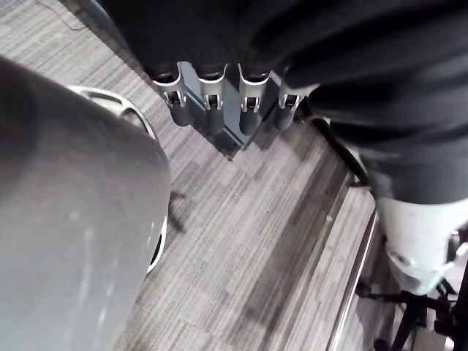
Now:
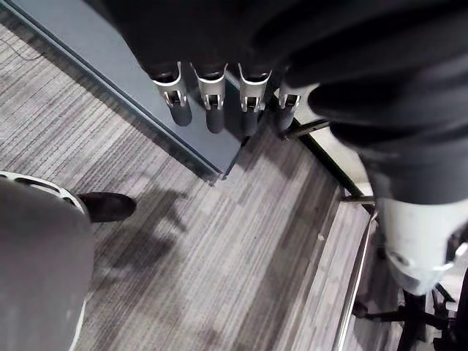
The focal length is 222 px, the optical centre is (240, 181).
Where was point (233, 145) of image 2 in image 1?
hidden
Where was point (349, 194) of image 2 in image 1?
[359, 180]
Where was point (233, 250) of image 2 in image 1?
[247, 221]
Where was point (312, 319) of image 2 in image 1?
[317, 294]
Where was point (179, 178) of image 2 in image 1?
[200, 150]
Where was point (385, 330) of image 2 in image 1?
[386, 314]
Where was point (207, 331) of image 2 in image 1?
[220, 292]
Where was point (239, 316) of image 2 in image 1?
[250, 282]
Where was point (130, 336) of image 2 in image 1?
[153, 287]
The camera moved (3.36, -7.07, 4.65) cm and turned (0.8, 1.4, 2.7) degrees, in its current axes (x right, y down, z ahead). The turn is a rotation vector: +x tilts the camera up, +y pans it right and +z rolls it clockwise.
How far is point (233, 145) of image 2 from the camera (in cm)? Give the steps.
In image 1: hidden, so can't triangulate
Estimated depth ≈ 58.7 cm
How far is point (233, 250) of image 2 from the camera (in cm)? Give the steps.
In image 1: (247, 221)
Lens distortion: small
Corrected for the turn = (247, 221) rotated by (-0.8, -1.4, -2.7) degrees = (244, 224)
Disparity in y = 224 − 250 = -26 px
Pixels from centre = 224 − 181 = 43 px
Depth = (focal length × move down − pixels from centre × move ahead) / disparity = (222 × (-7.07) − 43 × 4.65) / (-26) = (-1569.54 − 199.95) / (-26) = -1769.49 / (-26) = 68.1 cm
